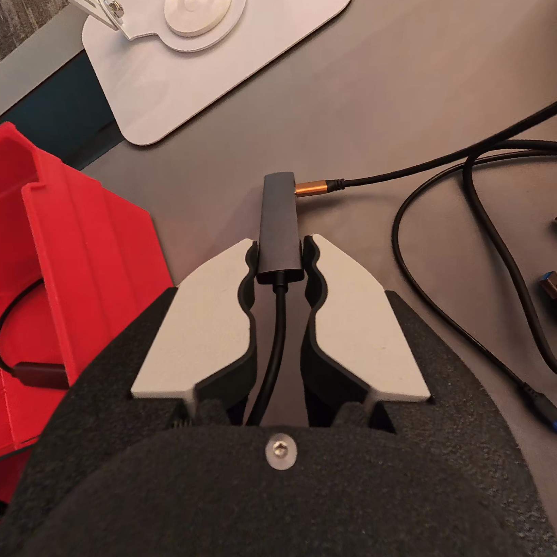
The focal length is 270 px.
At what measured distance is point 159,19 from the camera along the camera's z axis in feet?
0.74

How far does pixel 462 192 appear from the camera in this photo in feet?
0.56

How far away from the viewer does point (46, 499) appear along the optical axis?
1.96 inches

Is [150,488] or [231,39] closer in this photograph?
[150,488]

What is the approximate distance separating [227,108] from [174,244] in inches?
4.69

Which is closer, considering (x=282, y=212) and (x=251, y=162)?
(x=282, y=212)

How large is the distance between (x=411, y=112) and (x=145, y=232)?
0.686 ft

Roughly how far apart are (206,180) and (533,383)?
0.25 meters

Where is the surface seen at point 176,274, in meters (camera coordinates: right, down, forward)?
(-0.081, -0.005, 0.219)

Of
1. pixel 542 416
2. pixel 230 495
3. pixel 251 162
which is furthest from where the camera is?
pixel 251 162

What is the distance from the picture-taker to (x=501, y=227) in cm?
16.3

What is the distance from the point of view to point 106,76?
0.24 meters

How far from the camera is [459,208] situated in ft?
0.56

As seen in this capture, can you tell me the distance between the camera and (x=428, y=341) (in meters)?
0.08

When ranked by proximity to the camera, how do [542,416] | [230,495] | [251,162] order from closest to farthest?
1. [230,495]
2. [542,416]
3. [251,162]

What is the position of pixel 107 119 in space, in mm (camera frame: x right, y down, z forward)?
(-158, -147, 245)

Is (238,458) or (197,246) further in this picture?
(197,246)

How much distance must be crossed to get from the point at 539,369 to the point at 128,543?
205mm

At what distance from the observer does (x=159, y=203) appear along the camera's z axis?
0.23 metres

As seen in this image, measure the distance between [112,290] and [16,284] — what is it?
18.2 cm

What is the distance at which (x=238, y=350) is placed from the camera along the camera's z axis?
7.4 cm

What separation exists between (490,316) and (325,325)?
0.461ft

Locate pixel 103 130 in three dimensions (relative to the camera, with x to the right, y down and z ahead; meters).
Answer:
(-0.161, -0.138, 0.245)
